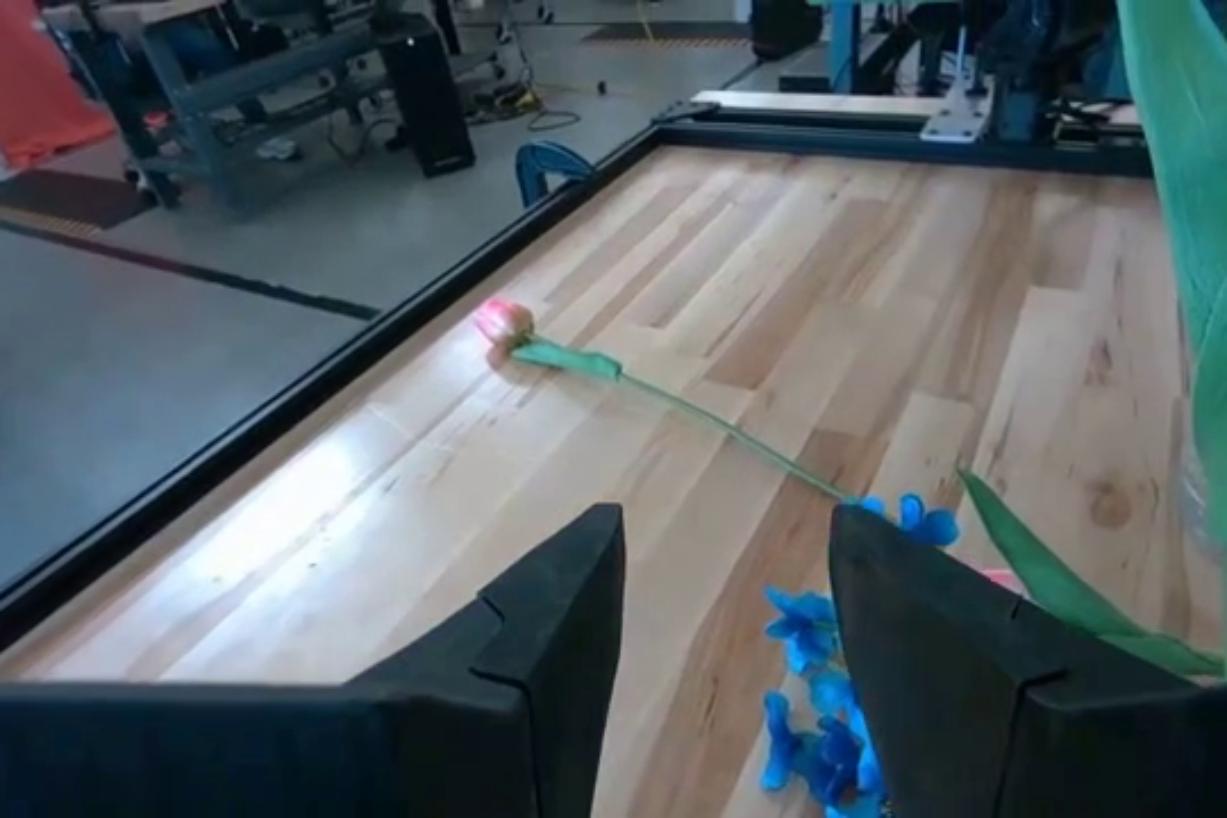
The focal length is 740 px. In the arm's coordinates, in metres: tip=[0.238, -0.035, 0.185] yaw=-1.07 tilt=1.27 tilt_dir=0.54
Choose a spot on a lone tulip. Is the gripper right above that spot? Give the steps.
Lone tulip: at (505, 326)
Where the gripper would land: below the picture
Offset right in the picture ≈ -0.146 m
Offset up in the picture ≈ 0.373 m
Picture right, in the arm's axes = (cos(yaw), sin(yaw)) = (cos(-1.07), sin(-1.07)) = (0.480, -0.877)
Picture up, in the arm's axes = (-sin(yaw), cos(yaw)) = (0.877, 0.480)
Move = offset right × picture right + offset up × picture up = -0.146 × (0.480, -0.877) + 0.373 × (0.877, 0.480) = (0.257, 0.307) m
Goal = tip + move = (0.238, -0.035) + (0.257, 0.307) = (0.495, 0.272) m
Distance to move = √(0.257² + 0.307²) = 0.400 m
Lined up (within 0.02 m)? 0.400 ≥ 0.02, so no
